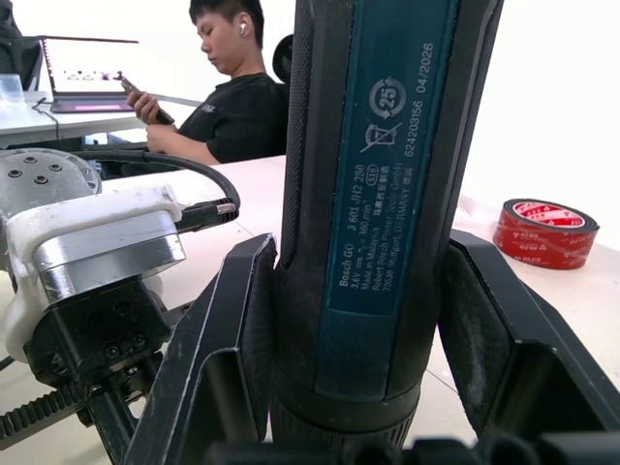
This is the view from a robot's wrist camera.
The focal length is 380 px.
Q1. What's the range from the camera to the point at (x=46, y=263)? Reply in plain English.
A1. The picture puts the point at (x=46, y=263) at a depth of 4.0 in.

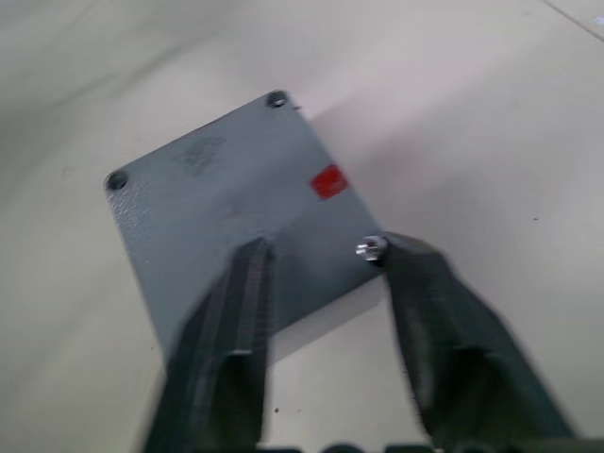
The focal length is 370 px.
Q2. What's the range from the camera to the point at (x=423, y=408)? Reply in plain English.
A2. The picture puts the point at (x=423, y=408) at a depth of 2.8 in.

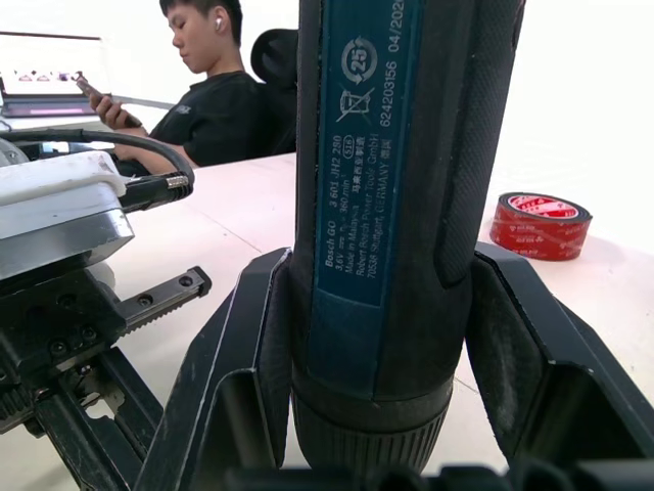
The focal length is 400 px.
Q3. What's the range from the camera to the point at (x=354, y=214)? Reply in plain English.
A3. The picture puts the point at (x=354, y=214) at a depth of 2.5 in.

